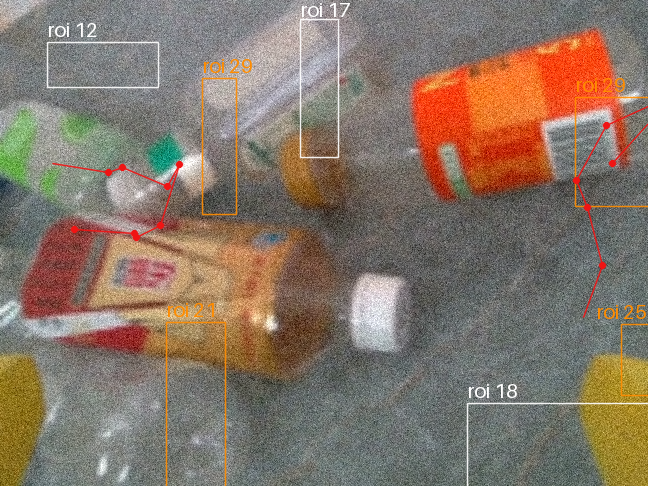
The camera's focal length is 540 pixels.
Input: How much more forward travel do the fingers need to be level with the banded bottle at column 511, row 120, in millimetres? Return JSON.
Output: {"result_mm": 130}
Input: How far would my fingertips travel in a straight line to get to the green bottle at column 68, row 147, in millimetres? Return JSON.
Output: {"result_mm": 264}
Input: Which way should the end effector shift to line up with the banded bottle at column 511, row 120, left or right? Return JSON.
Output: {"result": "right"}
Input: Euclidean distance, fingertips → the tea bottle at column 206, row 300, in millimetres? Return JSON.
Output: {"result_mm": 133}
